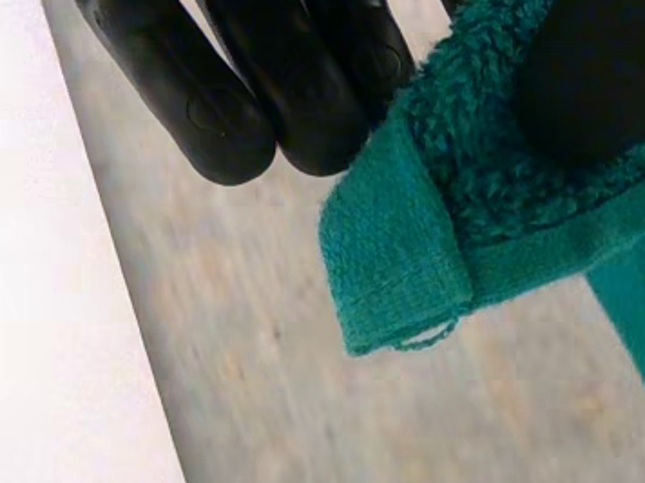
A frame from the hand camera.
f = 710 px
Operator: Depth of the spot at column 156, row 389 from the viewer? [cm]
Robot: 66.6 cm
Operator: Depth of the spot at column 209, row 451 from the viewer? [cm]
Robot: 62.9 cm
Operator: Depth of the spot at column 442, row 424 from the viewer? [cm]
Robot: 55.0 cm
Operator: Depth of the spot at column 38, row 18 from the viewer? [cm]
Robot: 75.7 cm
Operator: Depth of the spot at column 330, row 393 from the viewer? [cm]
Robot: 58.9 cm
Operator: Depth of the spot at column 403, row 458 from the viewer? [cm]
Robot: 55.8 cm
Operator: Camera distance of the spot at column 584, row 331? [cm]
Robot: 52.1 cm
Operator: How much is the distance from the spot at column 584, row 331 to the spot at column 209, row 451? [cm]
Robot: 32.7 cm
